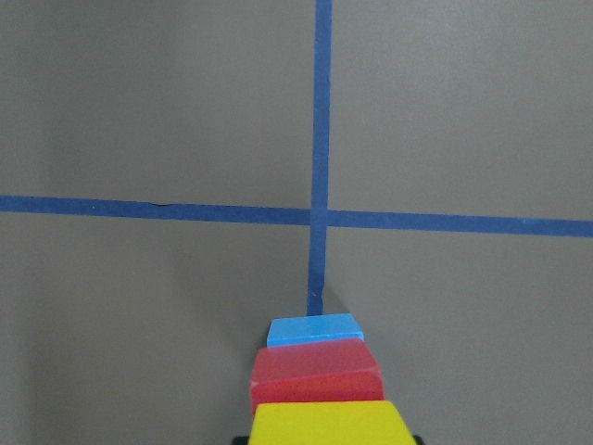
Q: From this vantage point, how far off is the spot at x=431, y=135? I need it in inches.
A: 10.1 in.
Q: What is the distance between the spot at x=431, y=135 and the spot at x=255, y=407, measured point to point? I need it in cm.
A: 18.0 cm.
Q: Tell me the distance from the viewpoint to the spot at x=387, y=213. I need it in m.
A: 0.256 m.
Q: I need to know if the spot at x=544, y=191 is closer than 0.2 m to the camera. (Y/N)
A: N.
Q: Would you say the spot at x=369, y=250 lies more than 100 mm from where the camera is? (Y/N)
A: Y.
